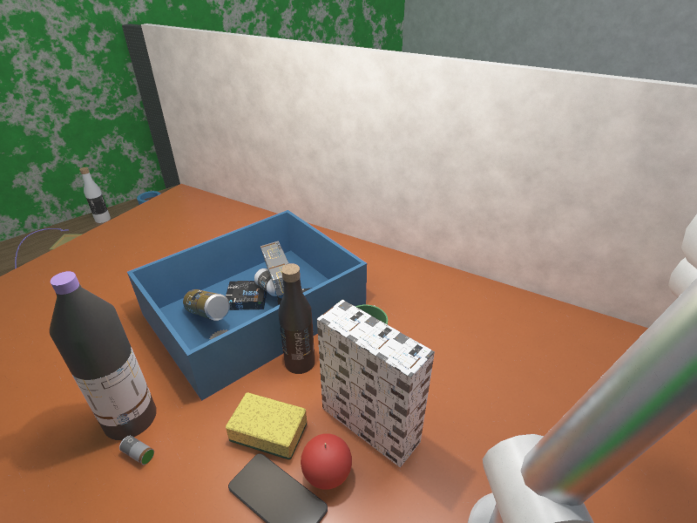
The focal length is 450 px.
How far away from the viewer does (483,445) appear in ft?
2.43

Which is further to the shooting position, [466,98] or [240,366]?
[466,98]

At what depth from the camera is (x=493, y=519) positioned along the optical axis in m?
0.58

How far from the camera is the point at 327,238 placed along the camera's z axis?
3.379 ft

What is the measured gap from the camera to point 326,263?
107.3cm

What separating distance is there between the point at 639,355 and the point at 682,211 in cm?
56.6

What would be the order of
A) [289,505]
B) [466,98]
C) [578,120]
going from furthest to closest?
[466,98], [578,120], [289,505]

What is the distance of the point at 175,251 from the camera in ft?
3.94

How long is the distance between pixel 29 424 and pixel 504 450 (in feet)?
2.56

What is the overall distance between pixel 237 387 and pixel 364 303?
332 mm

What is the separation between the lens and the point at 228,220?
1.33 m

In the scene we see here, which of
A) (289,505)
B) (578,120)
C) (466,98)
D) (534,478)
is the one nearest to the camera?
(534,478)

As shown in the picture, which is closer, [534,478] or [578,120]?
[534,478]

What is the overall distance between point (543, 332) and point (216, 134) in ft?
3.38

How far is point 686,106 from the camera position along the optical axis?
2.421 ft

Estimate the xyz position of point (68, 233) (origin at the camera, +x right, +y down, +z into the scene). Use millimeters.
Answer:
(-1137, -115, 1821)

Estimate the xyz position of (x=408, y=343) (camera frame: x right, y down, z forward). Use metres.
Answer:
(0.084, 0.115, 0.629)

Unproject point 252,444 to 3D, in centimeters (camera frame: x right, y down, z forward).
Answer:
(-15.7, 29.7, 73.0)

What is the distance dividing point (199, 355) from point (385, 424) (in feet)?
1.09

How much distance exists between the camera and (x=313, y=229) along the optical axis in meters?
1.06

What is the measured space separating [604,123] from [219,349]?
79.8 cm

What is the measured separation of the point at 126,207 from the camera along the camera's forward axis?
1.99 metres
